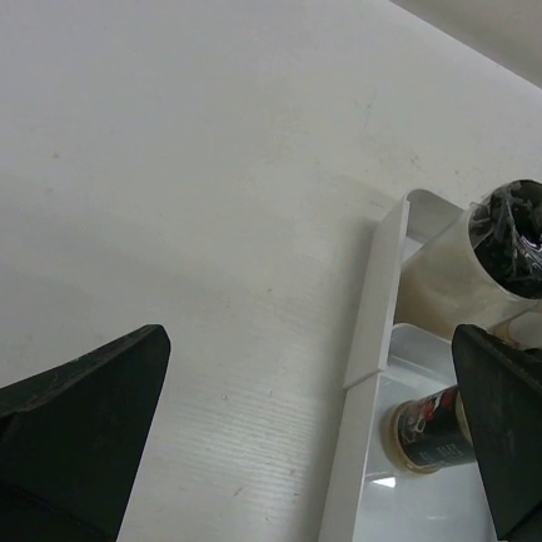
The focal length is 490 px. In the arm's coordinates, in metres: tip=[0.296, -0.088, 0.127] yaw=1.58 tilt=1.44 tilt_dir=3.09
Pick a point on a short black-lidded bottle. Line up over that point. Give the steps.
Short black-lidded bottle: at (517, 247)
Spot straight below the gripper: (213, 427)
Error right in the picture ≈ 0.104 m
Error up in the picture ≈ 0.065 m
Picture right, in the arm's axes = (cos(yaw), sin(yaw)) = (cos(1.58), sin(1.58)) = (-0.009, 1.000)
Picture up, in the arm's axes = (-sin(yaw), cos(yaw)) = (-1.000, -0.009)
Move = error right × picture right + error up × picture up = 0.104 × (-0.009, 1.000) + 0.065 × (-1.000, -0.009) = (-0.066, 0.103) m
Target = tip + move = (0.296, -0.088) + (-0.066, 0.103) = (0.230, 0.015) m
Distance to move = √((-0.066)² + 0.103²) = 0.122 m
Lined up before the move (within 0.02 m)? 0.122 ≥ 0.02, so no
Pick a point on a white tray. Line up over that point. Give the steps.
White tray: at (392, 522)
Spot straight below the gripper: (213, 427)
Error right in the picture ≈ 0.098 m
Error up in the picture ≈ -0.039 m
Picture right, in the arm's axes = (cos(yaw), sin(yaw)) = (cos(1.58), sin(1.58)) = (-0.009, 1.000)
Picture up, in the arm's axes = (-sin(yaw), cos(yaw)) = (-1.000, -0.009)
Move = error right × picture right + error up × picture up = 0.098 × (-0.009, 1.000) + (-0.039) × (-1.000, -0.009) = (0.038, 0.098) m
Target = tip + move = (0.296, -0.088) + (0.038, 0.098) = (0.334, 0.010) m
Distance to move = √(0.038² + 0.098²) = 0.105 m
Lined up before the move (within 0.02 m)? 0.105 ≥ 0.02, so no
